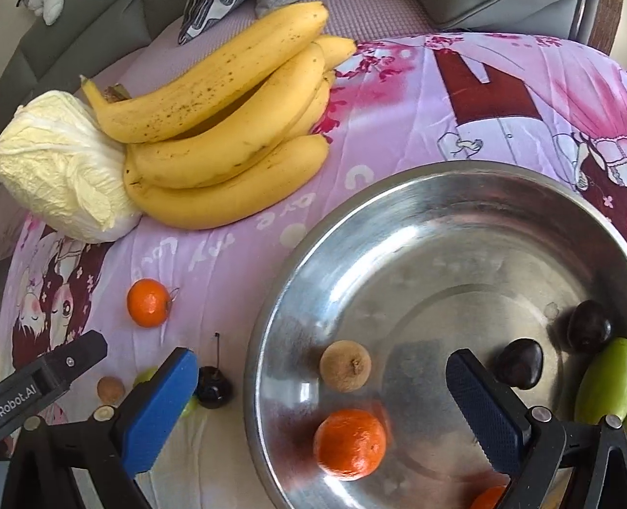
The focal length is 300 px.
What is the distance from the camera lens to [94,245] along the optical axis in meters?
0.28

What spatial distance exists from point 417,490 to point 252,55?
0.890 ft

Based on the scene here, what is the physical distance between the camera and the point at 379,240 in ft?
0.54

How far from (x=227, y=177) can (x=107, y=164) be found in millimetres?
110

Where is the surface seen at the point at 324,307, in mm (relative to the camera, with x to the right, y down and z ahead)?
(6, 29, 165)

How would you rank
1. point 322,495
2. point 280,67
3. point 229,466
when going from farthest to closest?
point 280,67
point 229,466
point 322,495

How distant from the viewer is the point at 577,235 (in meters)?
0.12

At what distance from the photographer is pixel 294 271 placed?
0.15 meters

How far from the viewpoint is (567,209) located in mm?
122

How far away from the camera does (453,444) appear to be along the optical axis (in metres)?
0.12

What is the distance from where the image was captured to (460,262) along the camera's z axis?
0.16m

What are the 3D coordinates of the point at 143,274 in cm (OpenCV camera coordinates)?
(-14.8, 1.7, 23.1)

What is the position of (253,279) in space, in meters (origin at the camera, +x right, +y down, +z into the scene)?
(-0.040, 0.016, 0.196)

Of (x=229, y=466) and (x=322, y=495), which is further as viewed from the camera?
(x=229, y=466)

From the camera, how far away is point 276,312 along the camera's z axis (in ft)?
0.49

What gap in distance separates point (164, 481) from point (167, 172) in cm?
23.3

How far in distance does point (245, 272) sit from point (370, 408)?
0.12 metres

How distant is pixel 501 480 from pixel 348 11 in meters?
0.50

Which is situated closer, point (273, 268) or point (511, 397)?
point (511, 397)

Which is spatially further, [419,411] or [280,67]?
[280,67]

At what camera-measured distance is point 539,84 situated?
0.18 meters

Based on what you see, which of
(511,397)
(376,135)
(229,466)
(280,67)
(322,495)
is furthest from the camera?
(376,135)

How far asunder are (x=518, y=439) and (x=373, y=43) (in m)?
0.36
